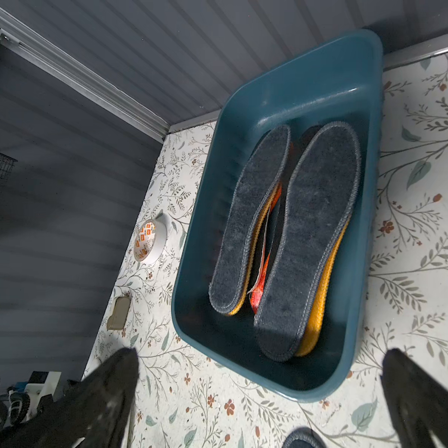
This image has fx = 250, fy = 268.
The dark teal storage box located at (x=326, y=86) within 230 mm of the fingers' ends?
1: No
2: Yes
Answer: 1
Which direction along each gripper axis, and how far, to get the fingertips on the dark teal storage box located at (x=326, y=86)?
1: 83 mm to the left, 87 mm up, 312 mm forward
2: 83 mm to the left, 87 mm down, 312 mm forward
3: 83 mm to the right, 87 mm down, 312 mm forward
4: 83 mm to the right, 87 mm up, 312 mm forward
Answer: 4
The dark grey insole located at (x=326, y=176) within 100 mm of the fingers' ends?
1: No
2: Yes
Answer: 1
